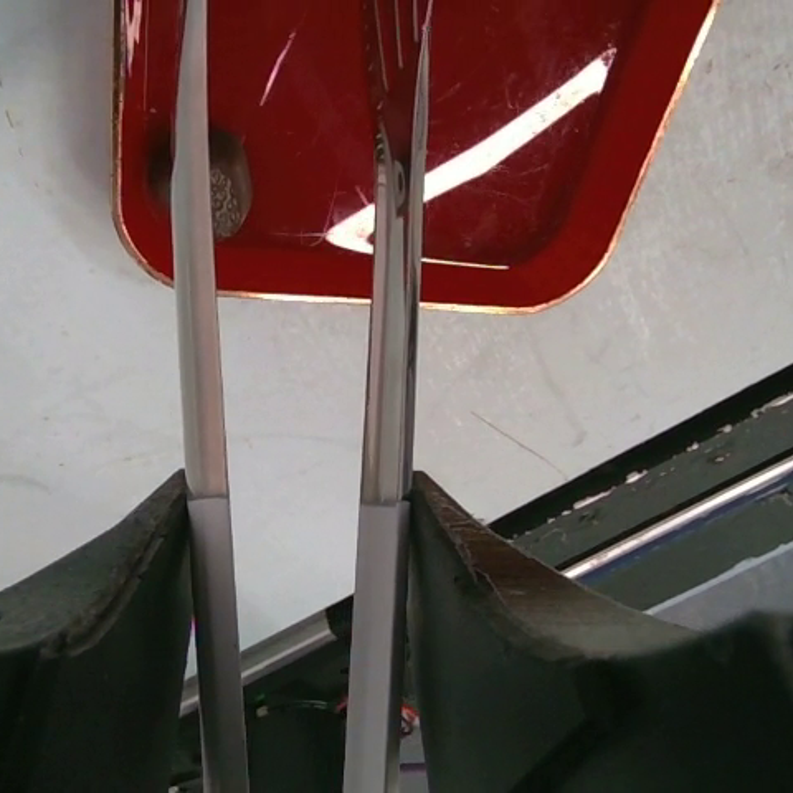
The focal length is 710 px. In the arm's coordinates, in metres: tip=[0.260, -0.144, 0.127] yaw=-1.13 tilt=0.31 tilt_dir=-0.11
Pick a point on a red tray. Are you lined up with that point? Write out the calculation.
Red tray: at (557, 73)
Going straight down, the gripper lands at: (250, 270)
Gap right in the image ≈ 0.103 m
Gap up in the image ≈ 0.055 m
Image right, in the arm's axes = (cos(yaw), sin(yaw)) = (cos(-1.13), sin(-1.13)) = (0.427, -0.904)
Image up, in the arm's axes = (-sin(yaw), cos(yaw)) = (0.904, 0.427)
Move = gap right × image right + gap up × image up = 0.103 × (0.427, -0.904) + 0.055 × (0.904, 0.427) = (0.094, -0.070) m
Goal = tip + move = (0.260, -0.144) + (0.094, -0.070) = (0.354, -0.214) m
Distance to move = √(0.094² + (-0.070)²) = 0.117 m
Lined up (within 0.02 m)? 0.117 ≥ 0.02, so no
